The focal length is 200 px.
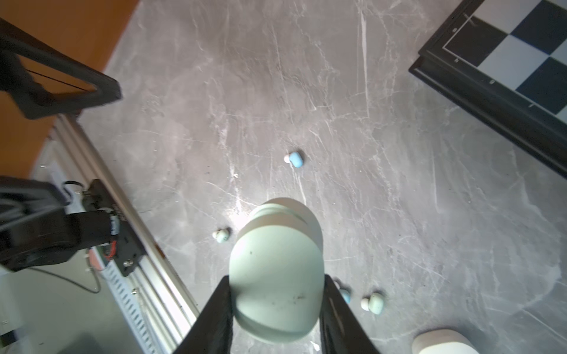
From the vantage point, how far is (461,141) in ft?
0.731

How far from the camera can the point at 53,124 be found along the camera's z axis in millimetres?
495

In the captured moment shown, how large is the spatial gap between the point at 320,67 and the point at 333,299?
27.6 centimetres

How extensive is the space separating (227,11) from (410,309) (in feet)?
1.578

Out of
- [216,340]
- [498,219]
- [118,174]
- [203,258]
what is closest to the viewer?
[216,340]

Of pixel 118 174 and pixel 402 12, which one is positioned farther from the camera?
pixel 118 174

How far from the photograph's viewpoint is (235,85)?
0.324 meters

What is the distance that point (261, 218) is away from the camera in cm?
8.6

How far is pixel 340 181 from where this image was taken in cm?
26.4

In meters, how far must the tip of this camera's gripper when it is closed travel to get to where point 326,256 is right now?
0.193

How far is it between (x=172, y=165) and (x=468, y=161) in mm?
426

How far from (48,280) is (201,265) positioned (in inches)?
17.66

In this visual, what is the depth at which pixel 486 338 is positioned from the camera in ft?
0.687

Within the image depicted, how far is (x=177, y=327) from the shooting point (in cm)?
34.5

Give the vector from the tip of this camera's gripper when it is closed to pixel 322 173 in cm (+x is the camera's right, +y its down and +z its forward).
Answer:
(6.4, -4.7, 17.8)

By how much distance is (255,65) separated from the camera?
314 mm

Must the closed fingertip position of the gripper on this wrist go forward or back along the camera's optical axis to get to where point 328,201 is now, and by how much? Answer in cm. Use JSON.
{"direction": "forward", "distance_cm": 17.4}

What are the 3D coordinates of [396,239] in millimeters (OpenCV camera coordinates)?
(144, 78, 240)

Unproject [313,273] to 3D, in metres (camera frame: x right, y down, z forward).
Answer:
(0.014, 0.038, 0.078)

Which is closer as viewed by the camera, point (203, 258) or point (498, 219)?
point (498, 219)

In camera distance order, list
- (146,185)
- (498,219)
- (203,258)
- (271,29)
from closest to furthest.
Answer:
(498,219)
(271,29)
(203,258)
(146,185)

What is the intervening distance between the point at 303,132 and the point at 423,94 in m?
0.149

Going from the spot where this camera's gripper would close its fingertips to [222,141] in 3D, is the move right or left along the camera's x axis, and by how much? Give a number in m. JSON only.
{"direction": "left", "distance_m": 0.089}

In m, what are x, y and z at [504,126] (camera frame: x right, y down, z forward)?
(0.235, -0.043, 0.205)

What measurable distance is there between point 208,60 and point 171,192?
8.97 inches

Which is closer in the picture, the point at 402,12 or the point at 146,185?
the point at 402,12

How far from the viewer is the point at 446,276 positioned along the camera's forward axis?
0.222m
